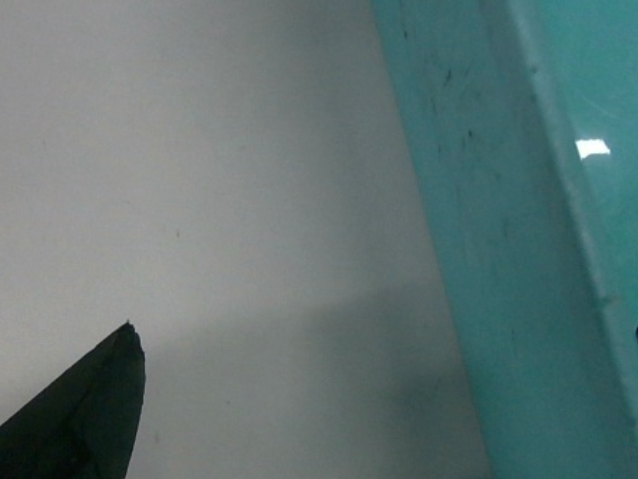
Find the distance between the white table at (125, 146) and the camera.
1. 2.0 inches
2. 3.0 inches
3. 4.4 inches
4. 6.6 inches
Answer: 4. 6.6 inches
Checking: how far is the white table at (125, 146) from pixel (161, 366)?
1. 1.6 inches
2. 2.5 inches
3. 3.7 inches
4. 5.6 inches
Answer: 2. 2.5 inches
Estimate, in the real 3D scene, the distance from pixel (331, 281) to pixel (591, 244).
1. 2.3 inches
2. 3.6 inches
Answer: 2. 3.6 inches
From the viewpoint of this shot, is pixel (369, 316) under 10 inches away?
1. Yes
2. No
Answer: 1. Yes
